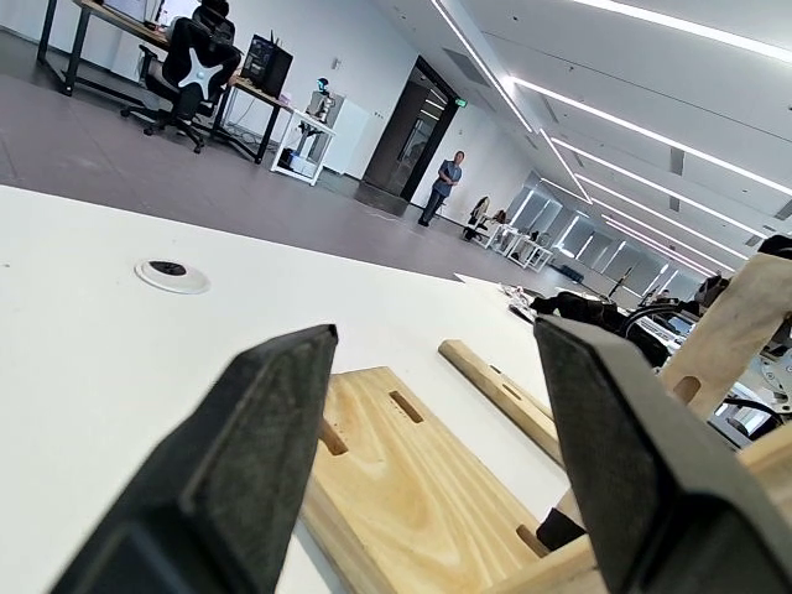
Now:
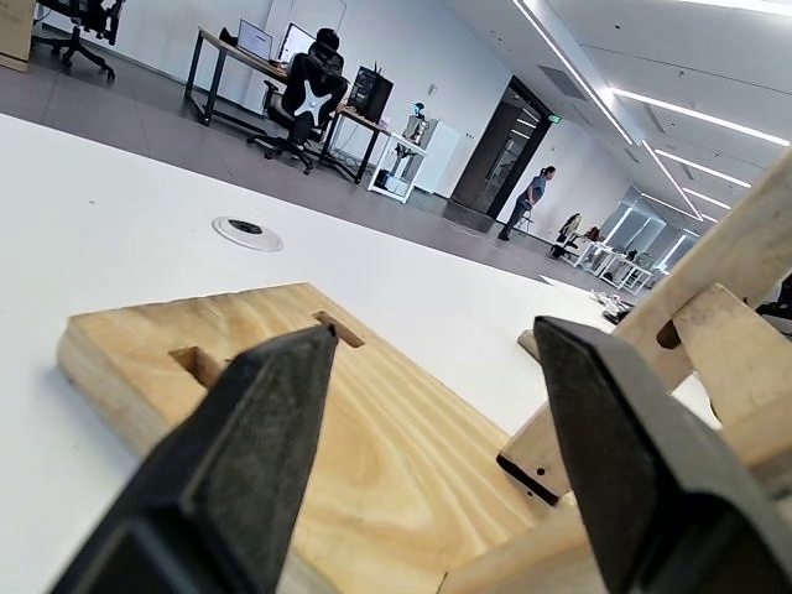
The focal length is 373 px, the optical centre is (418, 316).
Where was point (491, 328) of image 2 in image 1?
[415, 340]
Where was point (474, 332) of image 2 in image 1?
[401, 348]
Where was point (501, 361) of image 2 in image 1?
[426, 374]
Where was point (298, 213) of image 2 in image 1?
[216, 238]
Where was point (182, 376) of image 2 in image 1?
hidden
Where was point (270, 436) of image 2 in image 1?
on the gripper
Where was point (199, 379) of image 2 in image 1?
hidden
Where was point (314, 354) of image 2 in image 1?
on the gripper
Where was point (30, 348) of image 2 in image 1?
out of view
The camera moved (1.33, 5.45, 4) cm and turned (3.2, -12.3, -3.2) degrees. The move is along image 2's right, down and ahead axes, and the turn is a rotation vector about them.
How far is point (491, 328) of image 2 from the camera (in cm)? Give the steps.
Match in image 1: (415, 340)
Lens distortion: small
Corrected for the turn = (415, 340) rotated by (-3.2, 12.3, 3.2) degrees = (494, 364)
Parallax in y = 364 − 328 = 36 px
Pixels from centre = 364 − 316 = 48 px
Depth = (focal length × move down − pixels from centre × move ahead) ÷ parallax = (373 × 5.45 − 48 × 4) ÷ 36 = (2032.85 − 192) ÷ 36 = 1840.85 ÷ 36 = 51.1 cm
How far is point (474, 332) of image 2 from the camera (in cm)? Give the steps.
Match in image 1: (401, 348)
Lens distortion: small
Corrected for the turn = (401, 348) rotated by (-3.2, 12.3, 3.2) degrees = (479, 371)
Parallax in y = 371 − 332 = 39 px
Pixels from centre = 371 − 316 = 55 px
Depth = (focal length × move down − pixels from centre × move ahead) ÷ parallax = (373 × 5.45 − 55 × 4) ÷ 39 = (2032.85 − 220) ÷ 39 = 1812.85 ÷ 39 = 46.5 cm
